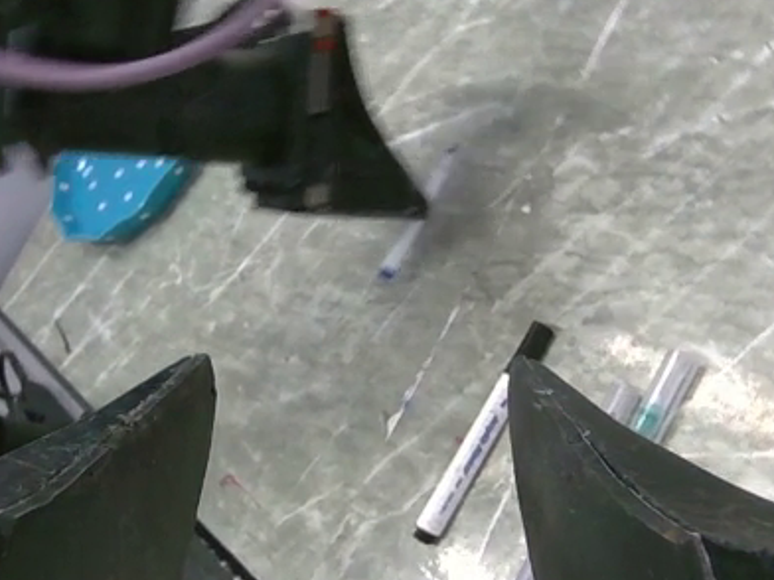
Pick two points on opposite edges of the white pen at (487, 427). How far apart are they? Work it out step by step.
True size ≈ 12.2 cm
Edge pixels: (422, 542), (545, 326)
Size in the image = √((545 - 422)² + (542 - 326)²) = 249 px
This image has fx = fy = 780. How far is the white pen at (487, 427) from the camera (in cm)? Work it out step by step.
Depth = focal length × true size / size in the image = 780 × 12.2 / 249 = 38.2 cm
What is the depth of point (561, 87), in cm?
44.2
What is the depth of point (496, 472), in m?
0.378
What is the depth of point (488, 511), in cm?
37.3
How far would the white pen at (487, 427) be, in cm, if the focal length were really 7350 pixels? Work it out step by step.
Depth = focal length × true size / size in the image = 7350 × 12.2 / 249 = 360.1 cm
